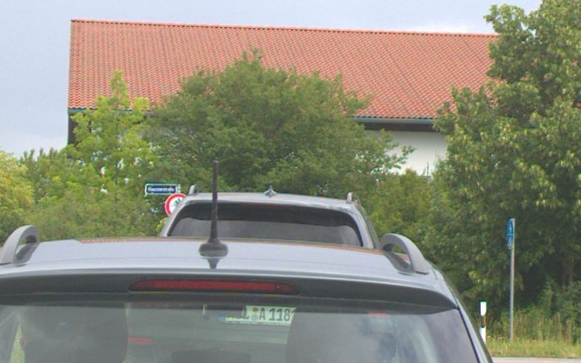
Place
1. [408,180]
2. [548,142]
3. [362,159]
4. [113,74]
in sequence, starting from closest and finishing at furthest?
[548,142] < [362,159] < [408,180] < [113,74]

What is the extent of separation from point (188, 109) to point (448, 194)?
6988mm

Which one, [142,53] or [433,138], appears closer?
[433,138]

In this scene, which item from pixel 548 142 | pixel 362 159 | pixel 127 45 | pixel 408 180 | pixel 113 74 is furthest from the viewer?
pixel 127 45

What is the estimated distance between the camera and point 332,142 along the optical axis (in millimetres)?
58866

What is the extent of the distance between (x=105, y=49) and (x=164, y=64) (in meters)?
2.89

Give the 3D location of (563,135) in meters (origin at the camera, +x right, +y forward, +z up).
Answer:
(5.94, 50.64, 0.99)

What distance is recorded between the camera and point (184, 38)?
255 ft

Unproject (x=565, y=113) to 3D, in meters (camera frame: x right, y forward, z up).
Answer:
(6.33, 53.68, 1.54)

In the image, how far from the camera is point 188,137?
59.2 metres

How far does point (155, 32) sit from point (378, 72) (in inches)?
345

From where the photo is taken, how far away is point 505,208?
170 feet

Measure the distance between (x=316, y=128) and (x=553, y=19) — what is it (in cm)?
764

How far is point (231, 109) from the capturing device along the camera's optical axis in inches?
2308

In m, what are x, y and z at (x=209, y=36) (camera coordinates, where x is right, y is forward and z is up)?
(-2.74, 78.64, 4.89)

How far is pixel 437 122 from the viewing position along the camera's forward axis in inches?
2715

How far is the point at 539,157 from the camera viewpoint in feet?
166

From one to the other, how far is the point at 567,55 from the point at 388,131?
16280mm

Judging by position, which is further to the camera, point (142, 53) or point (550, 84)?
point (142, 53)

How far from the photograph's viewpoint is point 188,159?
191 feet

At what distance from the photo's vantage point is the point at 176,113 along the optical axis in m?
67.1

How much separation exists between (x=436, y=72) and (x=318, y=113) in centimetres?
1667

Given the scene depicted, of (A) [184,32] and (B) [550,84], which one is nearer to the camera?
(B) [550,84]
